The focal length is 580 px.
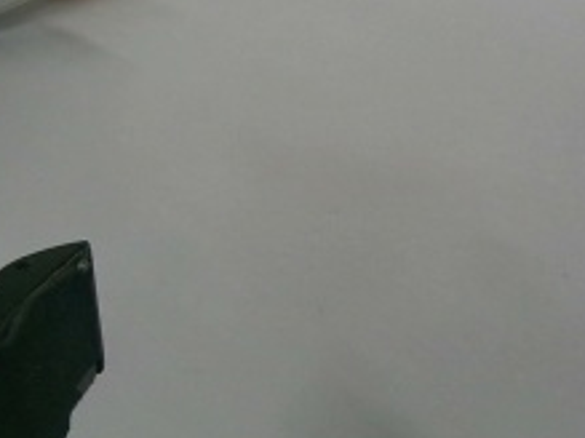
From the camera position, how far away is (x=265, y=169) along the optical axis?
0.629ft

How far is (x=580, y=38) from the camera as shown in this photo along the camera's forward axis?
23.5 cm

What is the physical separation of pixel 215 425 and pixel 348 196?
0.081 meters

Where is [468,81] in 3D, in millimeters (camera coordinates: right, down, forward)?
(67, -52, 218)

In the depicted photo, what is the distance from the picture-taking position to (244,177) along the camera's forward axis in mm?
190

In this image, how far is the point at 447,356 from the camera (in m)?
0.158

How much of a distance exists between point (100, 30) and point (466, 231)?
15.8cm

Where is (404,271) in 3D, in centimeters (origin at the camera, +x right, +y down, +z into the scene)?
(3.4, 1.6, 17.2)

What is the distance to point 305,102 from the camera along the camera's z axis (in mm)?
209

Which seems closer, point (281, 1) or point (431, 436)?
point (431, 436)

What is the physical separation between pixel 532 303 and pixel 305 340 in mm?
68

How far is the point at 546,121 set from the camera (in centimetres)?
20.7

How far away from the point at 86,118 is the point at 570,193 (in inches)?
6.49

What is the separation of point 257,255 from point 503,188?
84 millimetres

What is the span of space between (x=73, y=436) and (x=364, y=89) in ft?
0.482

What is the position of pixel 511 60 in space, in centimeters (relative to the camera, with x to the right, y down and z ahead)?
(8.6, -6.2, 22.6)

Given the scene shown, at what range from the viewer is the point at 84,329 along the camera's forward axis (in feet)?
0.283

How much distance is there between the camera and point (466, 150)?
198mm

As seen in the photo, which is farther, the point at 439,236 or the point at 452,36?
the point at 452,36

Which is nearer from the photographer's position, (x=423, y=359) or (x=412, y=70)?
(x=423, y=359)

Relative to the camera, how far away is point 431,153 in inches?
7.76
